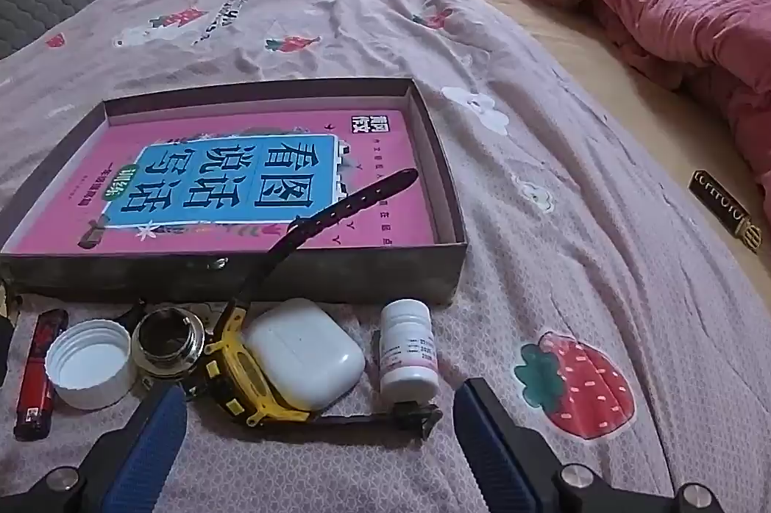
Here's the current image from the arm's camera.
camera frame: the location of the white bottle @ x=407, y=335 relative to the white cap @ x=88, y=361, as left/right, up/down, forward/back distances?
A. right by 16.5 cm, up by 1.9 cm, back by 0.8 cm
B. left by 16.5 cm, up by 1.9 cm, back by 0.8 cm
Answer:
A
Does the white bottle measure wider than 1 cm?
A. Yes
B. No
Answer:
A
